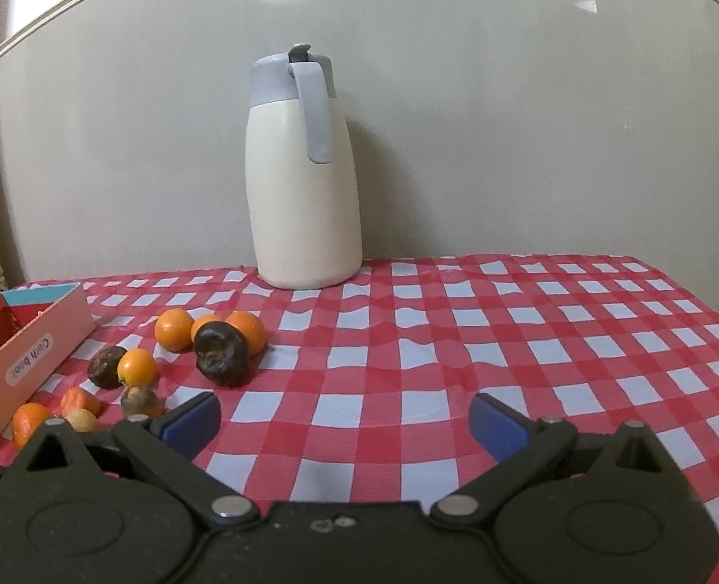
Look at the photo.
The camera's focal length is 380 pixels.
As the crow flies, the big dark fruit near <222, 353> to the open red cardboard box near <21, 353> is 20 centimeters.
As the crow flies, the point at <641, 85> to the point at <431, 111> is 35 centimeters.
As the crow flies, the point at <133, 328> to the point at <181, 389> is 15 centimeters.
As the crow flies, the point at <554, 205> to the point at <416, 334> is 33 centimeters.
